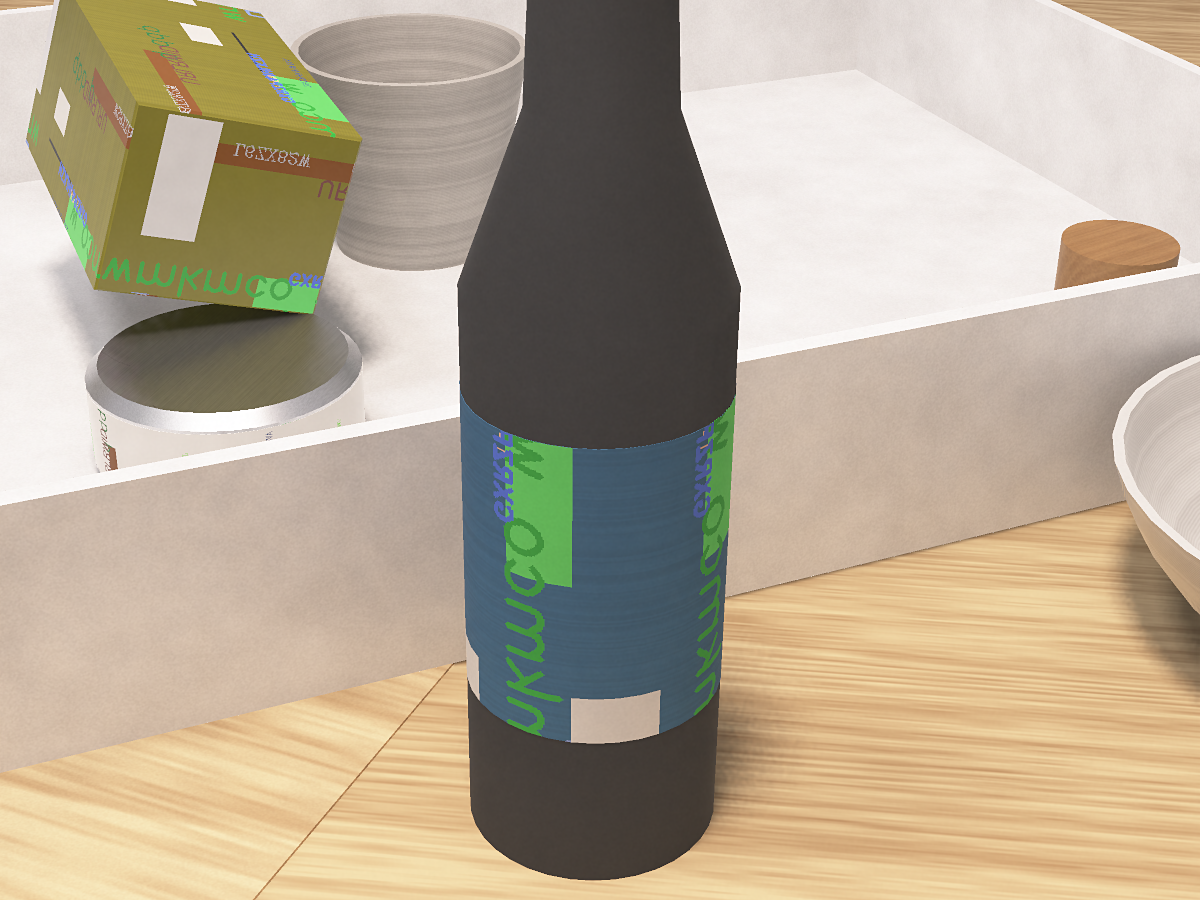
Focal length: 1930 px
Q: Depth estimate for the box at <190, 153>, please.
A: 58.1 centimeters
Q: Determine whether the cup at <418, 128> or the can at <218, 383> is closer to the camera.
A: the can
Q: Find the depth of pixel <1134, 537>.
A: 58.6 centimeters
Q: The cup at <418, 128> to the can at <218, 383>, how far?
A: 16.3 centimeters
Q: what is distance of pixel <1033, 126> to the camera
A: 83.7 centimeters
